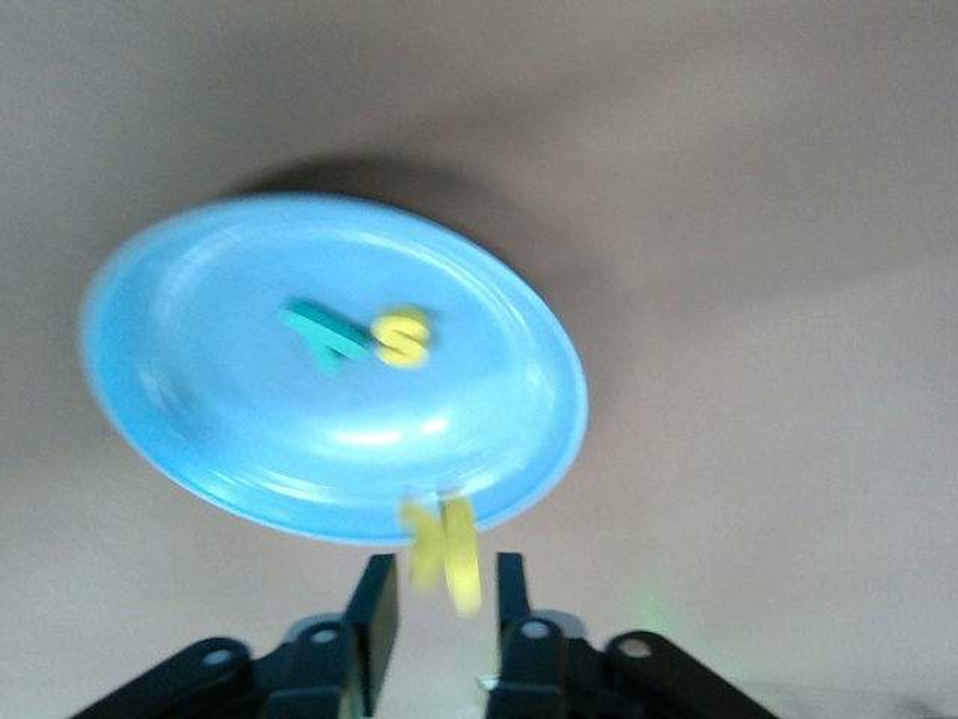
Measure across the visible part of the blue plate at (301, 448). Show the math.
Actual size ≈ 19.2 cm
Edges: (86, 305), (583, 429)
Size in the image = √((583 - 86)² + (429 - 305)²) = 512 px
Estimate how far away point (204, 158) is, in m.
0.189
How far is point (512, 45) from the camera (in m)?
0.166
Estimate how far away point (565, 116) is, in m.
0.180
